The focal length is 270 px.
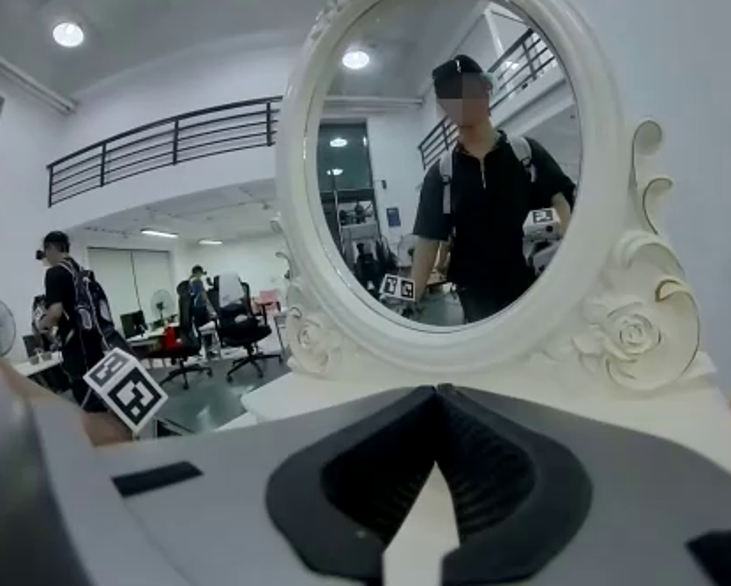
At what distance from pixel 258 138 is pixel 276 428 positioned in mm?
4481

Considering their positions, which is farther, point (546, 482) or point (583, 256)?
point (583, 256)

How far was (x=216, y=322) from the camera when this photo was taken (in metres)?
3.162

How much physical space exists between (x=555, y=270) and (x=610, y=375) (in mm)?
146

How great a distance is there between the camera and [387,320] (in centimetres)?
43.2

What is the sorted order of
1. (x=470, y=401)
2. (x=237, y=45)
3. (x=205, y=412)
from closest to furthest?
(x=470, y=401) → (x=205, y=412) → (x=237, y=45)

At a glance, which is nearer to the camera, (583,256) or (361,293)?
(583,256)

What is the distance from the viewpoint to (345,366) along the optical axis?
0.494 meters

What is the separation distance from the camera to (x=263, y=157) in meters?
3.569

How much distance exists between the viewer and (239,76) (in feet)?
11.145

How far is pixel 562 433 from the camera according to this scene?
6.0 centimetres

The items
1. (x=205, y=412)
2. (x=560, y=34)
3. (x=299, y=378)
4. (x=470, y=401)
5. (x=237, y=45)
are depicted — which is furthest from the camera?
(x=237, y=45)

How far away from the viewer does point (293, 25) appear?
3180mm

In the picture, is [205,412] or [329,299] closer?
[329,299]

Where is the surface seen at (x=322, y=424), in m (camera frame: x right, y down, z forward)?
(-0.015, 0.042, 0.085)

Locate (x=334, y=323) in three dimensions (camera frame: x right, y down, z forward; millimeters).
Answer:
(-54, 54, 480)

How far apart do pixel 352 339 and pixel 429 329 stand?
0.439 feet

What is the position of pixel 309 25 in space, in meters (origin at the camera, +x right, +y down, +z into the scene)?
(-1.210, -4.246, 3.225)

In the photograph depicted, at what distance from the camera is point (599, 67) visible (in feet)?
0.491

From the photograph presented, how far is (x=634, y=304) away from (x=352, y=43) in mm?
623

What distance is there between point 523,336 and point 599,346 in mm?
91

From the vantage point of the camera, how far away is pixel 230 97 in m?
3.443

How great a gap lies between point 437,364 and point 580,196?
0.280 meters
